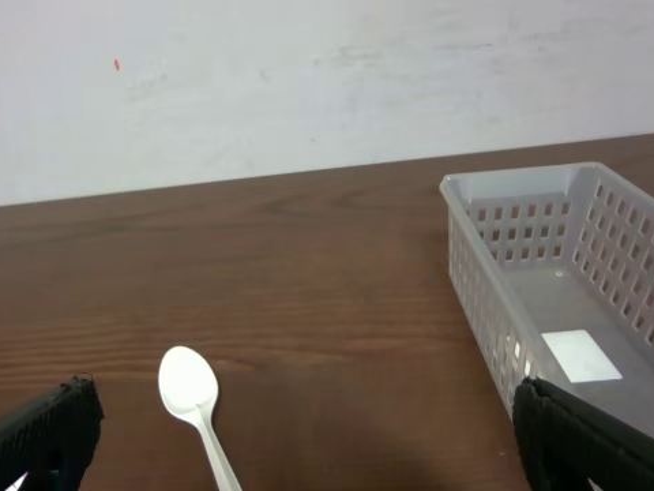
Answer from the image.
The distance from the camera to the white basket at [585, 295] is 35.5 cm.
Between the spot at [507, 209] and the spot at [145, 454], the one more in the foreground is the spot at [145, 454].
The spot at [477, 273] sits 29.1 cm from the camera.
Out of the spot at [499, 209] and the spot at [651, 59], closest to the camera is the spot at [499, 209].
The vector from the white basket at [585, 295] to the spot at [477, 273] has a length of 12.4 cm.
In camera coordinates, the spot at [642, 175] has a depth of 52.3 cm.
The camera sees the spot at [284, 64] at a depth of 52.8 cm.
